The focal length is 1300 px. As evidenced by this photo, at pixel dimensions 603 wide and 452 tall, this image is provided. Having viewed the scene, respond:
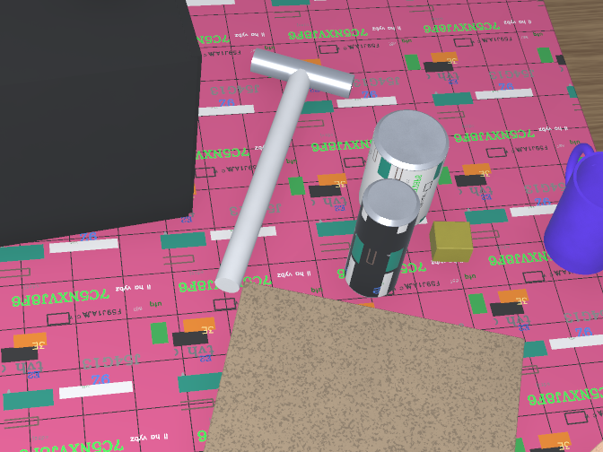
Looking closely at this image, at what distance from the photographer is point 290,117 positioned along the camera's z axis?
1353 millimetres

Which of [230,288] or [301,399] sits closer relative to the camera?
[301,399]

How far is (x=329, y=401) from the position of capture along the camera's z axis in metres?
1.11

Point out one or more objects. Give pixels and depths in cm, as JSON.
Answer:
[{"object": "hammer", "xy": [274, 152], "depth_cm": 132.5}, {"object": "mug", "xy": [589, 226], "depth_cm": 124.5}, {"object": "can", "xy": [381, 237], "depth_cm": 117.7}]

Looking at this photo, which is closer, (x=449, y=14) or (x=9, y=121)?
(x=9, y=121)

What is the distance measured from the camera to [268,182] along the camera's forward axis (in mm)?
1305

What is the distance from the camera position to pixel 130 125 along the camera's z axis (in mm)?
1154

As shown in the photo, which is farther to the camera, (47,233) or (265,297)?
(47,233)

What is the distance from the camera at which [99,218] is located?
4.140ft

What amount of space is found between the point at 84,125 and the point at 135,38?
9.0cm

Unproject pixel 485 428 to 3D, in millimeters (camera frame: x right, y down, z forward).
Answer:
(158, 173, 1109)

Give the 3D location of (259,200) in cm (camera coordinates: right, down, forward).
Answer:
(-4.1, -2.5, 129.0)

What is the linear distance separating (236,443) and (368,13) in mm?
598

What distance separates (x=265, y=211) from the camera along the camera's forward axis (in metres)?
1.29

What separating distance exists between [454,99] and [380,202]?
0.29 metres

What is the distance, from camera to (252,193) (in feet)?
4.25

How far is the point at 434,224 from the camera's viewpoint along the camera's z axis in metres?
1.29

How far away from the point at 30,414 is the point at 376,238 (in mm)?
348
